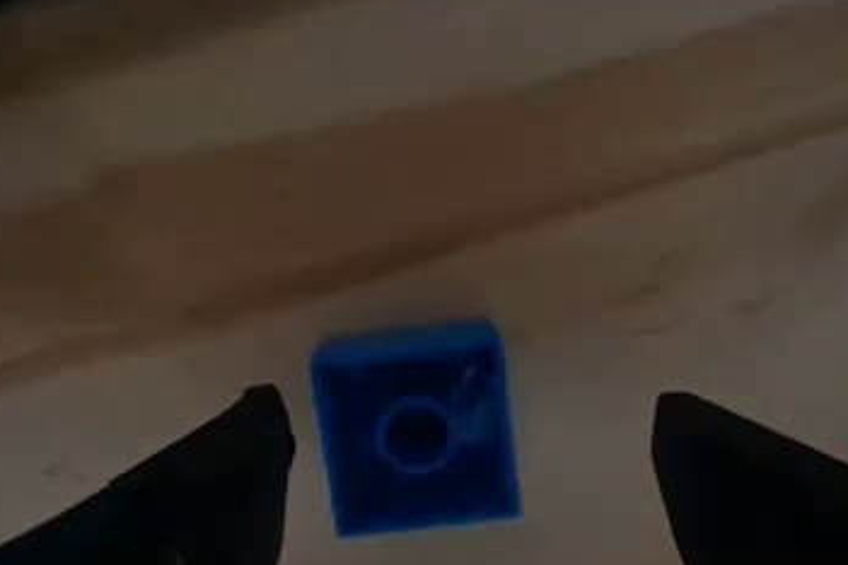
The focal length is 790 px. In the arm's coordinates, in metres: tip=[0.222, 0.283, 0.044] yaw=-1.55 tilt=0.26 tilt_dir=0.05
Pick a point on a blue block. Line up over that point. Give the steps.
Blue block: pixel (404, 382)
Where the gripper would land: (474, 396)
Gap right in the image ~ -0.012 m
Gap up in the image ~ 0.002 m
Image right, in the arm's axes = (cos(yaw), sin(yaw)) = (cos(-1.55), sin(-1.55)) = (0.021, -1.000)
Image up, in the arm's axes = (-sin(yaw), cos(yaw)) = (1.000, 0.021)
Move = gap right * image right + gap up * image up = -0.012 * (0.021, -1.000) + 0.002 * (1.000, 0.021) = (0.002, 0.012) m
Goal = tip + move = (0.222, 0.283) + (0.002, 0.012) = (0.224, 0.295) m
Length of the move = sqrt(0.002**2 + 0.012**2) = 0.012 m
Lined up to begin with (within 0.02 m)? 0.012 < 0.02, so yes
